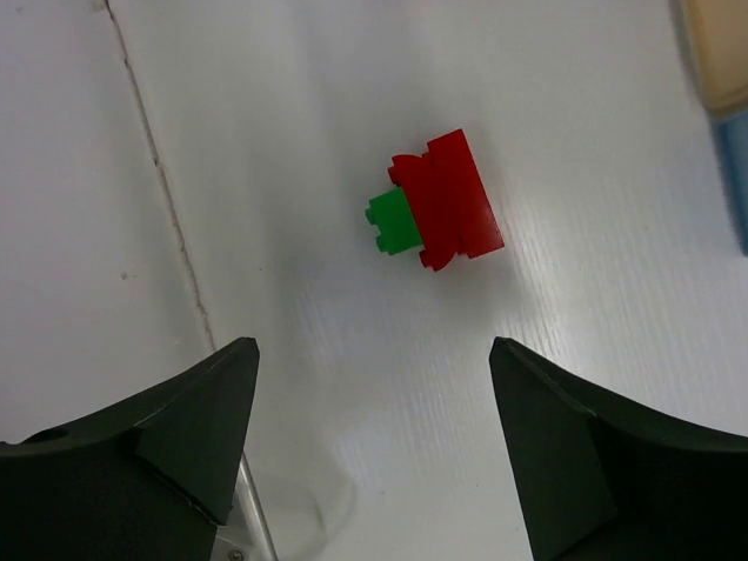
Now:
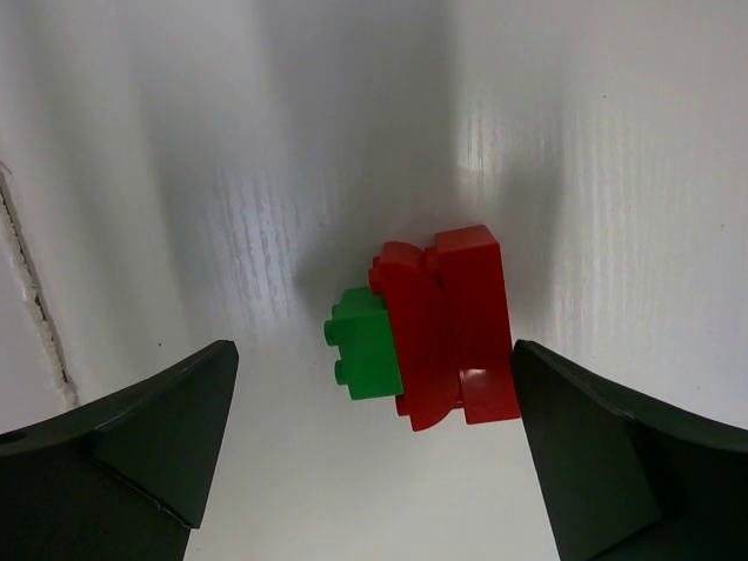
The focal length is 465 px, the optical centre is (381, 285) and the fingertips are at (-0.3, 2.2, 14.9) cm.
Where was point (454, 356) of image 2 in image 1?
[451, 213]
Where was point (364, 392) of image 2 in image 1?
[397, 248]
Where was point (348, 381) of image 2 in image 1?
[386, 247]
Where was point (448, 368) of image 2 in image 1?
[450, 224]
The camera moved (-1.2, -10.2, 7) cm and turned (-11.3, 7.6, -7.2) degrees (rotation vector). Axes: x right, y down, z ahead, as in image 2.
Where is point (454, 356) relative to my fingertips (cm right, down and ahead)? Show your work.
Match in image 1: (451, 213)
Lens distortion: small
With the camera's turn undone = (451, 213) rotated by (11.3, -7.6, 7.2) degrees = (405, 123)
Parallax in y = 123 - 356 = -233 px
Pixels from centre = 123 - 285 = -162 px
Depth = (focal length · move down - pixels from centre · move ahead) / parallax = (465 · (-10.2) - (-162) · 7) / (-233) = (-4743 - (-1134)) / (-233) = -3609 / (-233) = 15.5 cm
Right of the camera = (x - centre x) · depth / focal length = (454 - 381) · 15.5 / 465 = 2.4 cm
Down from the camera = (y - centre y) · depth / focal length = (356 - 285) · 15.5 / 465 = 2.4 cm
From the fingertips = (right, down, depth) - fingertips = (2.4, 2.4, 15.5) - (-0.3, 2.2, 14.9) = (2.7, 0.2, 0.6) cm
Between the fingers? maybe
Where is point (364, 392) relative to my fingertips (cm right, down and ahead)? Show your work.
Match in image 1: (397, 248)
Lens distortion: small
With the camera's turn undone = (397, 248) rotated by (11.3, -7.6, 7.2) degrees = (345, 151)
Parallax in y = 151 - 392 = -241 px
Pixels from centre = 151 - 285 = -134 px
Depth = (focal length · move down - pixels from centre · move ahead) / parallax = (465 · (-10.2) - (-134) · 7) / (-241) = (-4743 - (-938)) / (-241) = -3805 / (-241) = 15.8 cm
Right of the camera = (x - centre x) · depth / focal length = (364 - 381) · 15.8 / 465 = -0.6 cm
Down from the camera = (y - centre y) · depth / focal length = (392 - 285) · 15.8 / 465 = 3.6 cm
From the fingertips = (right, down, depth) - fingertips = (-0.6, 3.6, 15.8) - (-0.3, 2.2, 14.9) = (-0.3, 1.4, 0.9) cm
Between the fingers? maybe
